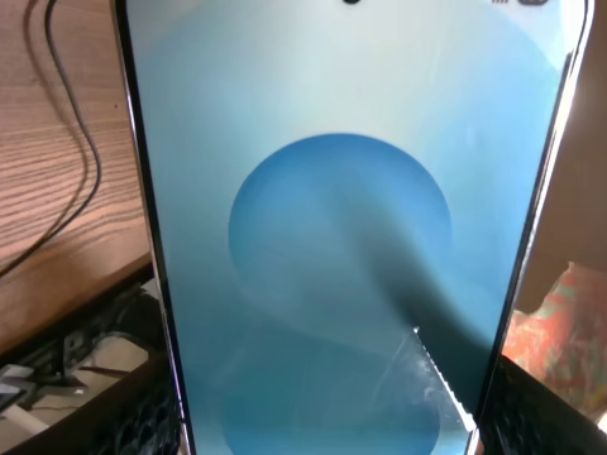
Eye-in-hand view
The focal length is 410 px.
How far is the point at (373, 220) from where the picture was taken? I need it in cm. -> 6.8 centimetres
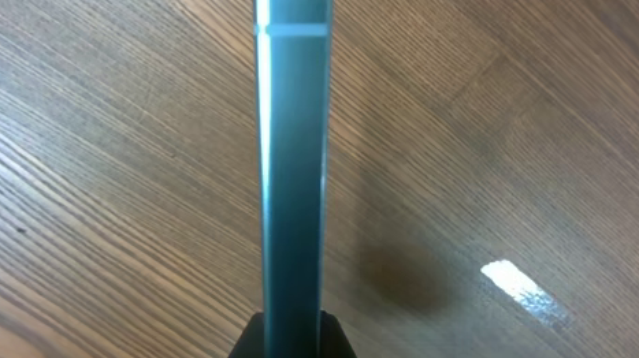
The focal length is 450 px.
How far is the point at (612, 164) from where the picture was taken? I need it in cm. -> 29.2 centimetres
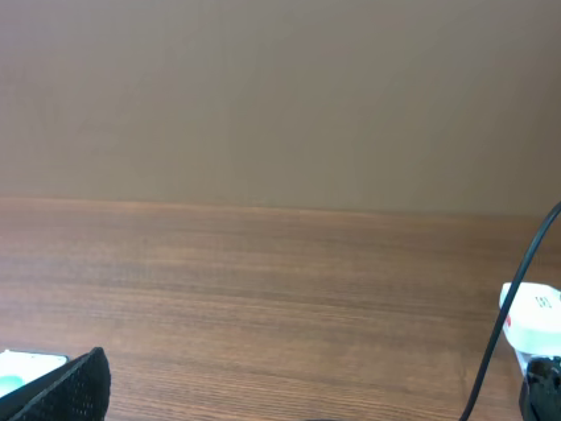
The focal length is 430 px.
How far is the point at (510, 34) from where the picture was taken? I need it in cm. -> 50.0 centimetres
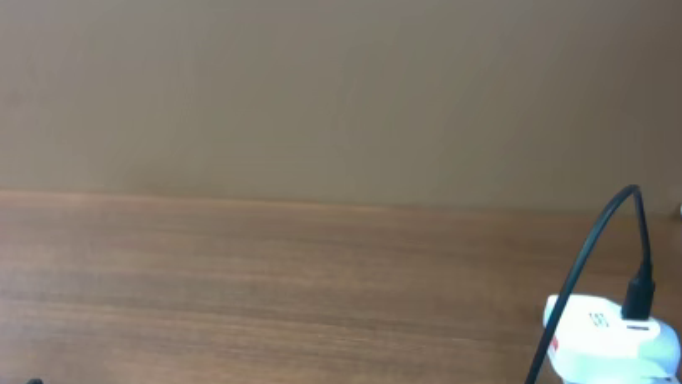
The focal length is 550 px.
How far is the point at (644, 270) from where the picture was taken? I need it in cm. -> 33.8 centimetres
